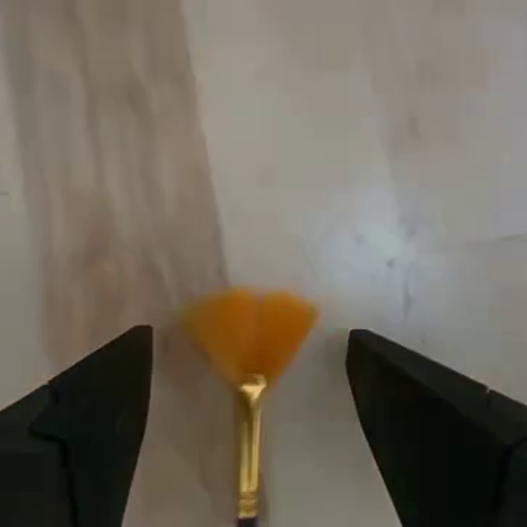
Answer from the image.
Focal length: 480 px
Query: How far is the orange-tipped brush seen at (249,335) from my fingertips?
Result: 0.4 cm
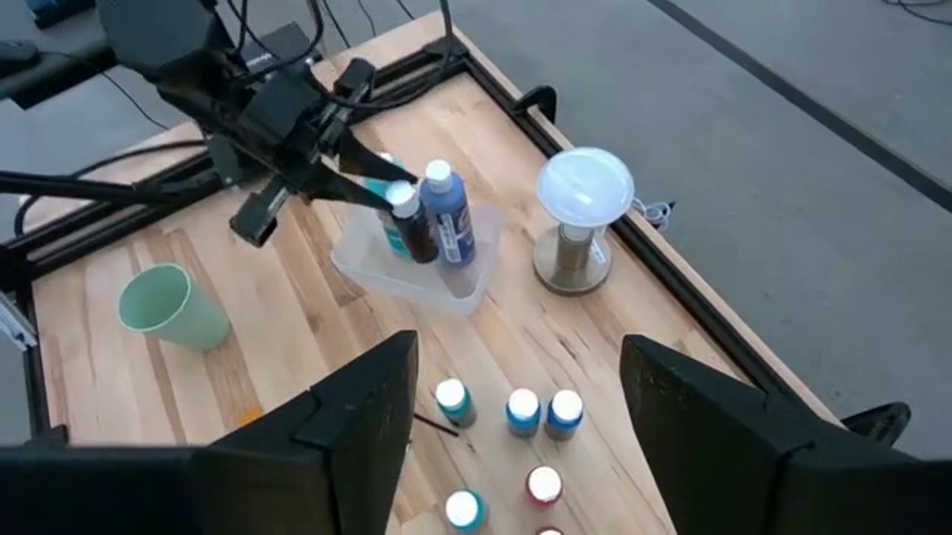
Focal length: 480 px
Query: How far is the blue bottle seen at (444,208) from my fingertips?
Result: 42.1 cm
